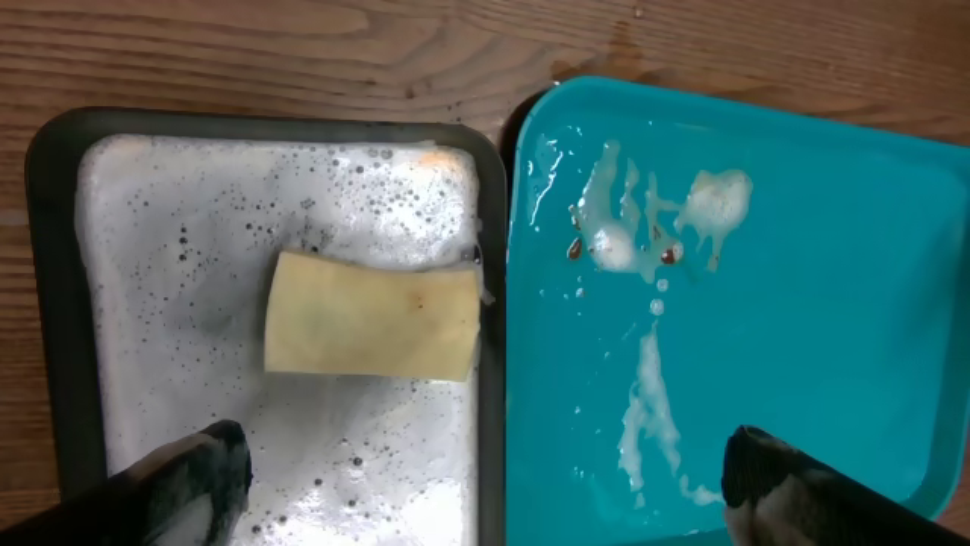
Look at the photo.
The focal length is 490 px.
For the fingers to point right at the tray at x=99, y=146, the wrist-cam view says move up.
Relative to the end effector, the tray at x=99, y=146 falls on the left.
The fingertips would draw level with the tray at x=99, y=146 after a forward move of 132 millimetres.
